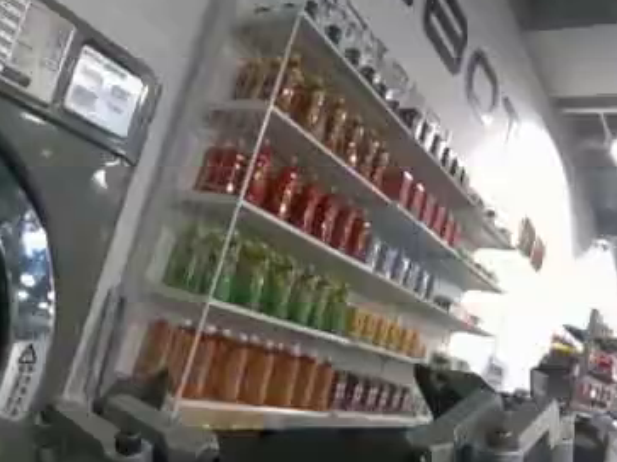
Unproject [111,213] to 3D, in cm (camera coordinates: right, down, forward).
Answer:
(-28.0, -2.5, 78.1)

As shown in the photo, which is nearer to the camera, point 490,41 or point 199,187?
point 199,187

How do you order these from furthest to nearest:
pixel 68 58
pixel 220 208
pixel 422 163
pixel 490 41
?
pixel 490 41, pixel 422 163, pixel 220 208, pixel 68 58

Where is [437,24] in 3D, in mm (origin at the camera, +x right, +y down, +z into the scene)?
(753, -1214, 3402)

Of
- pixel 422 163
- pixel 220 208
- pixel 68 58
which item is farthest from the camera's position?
pixel 422 163

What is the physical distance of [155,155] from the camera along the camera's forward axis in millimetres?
1977

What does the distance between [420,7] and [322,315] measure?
1.903 meters

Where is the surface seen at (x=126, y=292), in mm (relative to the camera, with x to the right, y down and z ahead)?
(-662, 225, 1995)

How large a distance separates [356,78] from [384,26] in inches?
38.10

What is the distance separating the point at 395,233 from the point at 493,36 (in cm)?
213.4

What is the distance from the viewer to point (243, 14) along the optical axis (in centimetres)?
203.0

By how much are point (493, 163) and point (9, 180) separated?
4280 mm

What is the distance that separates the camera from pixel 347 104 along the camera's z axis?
7.467 ft

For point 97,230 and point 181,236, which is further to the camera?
point 181,236

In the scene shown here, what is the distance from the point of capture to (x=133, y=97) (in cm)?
78.3

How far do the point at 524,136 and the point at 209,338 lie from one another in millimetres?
3930

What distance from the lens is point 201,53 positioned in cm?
207.5

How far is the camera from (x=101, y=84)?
73.6 cm

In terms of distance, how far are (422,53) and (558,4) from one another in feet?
6.640

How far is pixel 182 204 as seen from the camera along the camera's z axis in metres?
2.035

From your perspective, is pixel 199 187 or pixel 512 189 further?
pixel 512 189

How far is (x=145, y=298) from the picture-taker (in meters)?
2.025

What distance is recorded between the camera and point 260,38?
6.637ft
